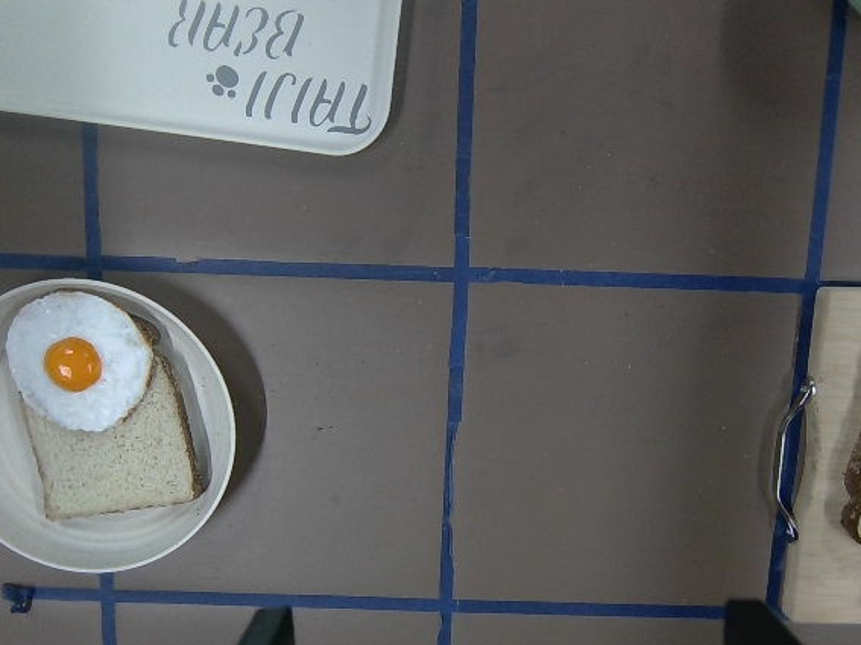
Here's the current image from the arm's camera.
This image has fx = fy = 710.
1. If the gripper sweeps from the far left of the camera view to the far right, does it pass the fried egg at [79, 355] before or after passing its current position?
before
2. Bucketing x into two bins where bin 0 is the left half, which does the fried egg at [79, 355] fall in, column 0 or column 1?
column 0
